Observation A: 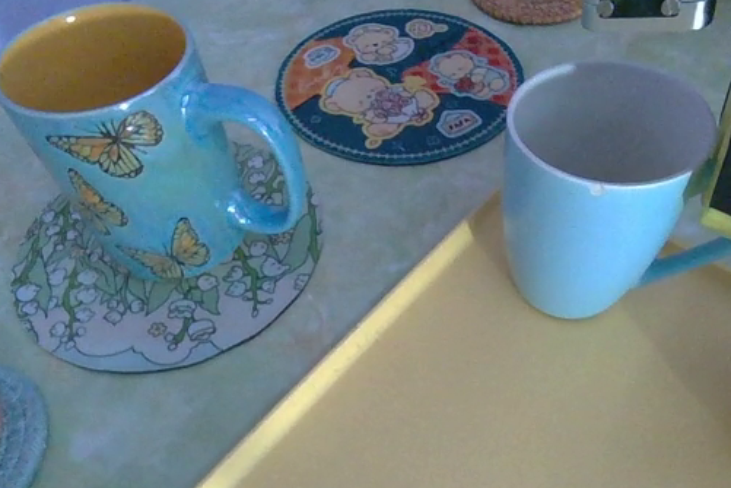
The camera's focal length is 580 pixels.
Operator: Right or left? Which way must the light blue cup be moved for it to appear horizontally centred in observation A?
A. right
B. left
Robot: B
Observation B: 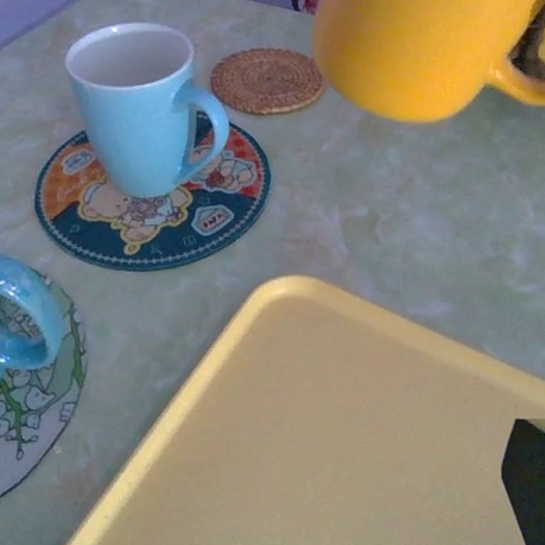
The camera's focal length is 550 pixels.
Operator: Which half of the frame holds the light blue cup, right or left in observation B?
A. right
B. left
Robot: B
